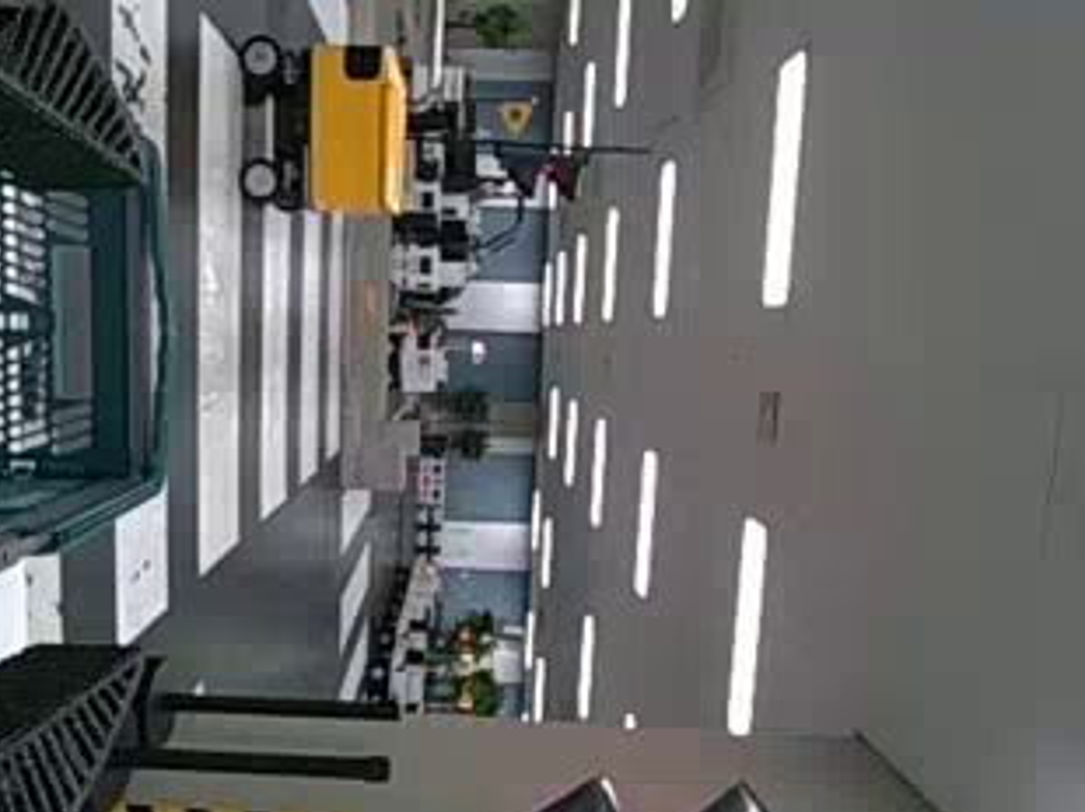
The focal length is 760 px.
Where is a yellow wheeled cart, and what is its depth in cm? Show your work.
Position in the image: (334, 85)
Edge pixels: (322, 47), (322, 208)
Span in pixels = 208 − 47 = 161 px
Real span ≈ 69.2 cm
Distance = focal length × real span / span in pixels = 760 × 69.2 / 161 = 326.7 cm
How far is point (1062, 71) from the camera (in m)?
2.114
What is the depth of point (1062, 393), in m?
2.049
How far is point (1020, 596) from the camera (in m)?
2.171
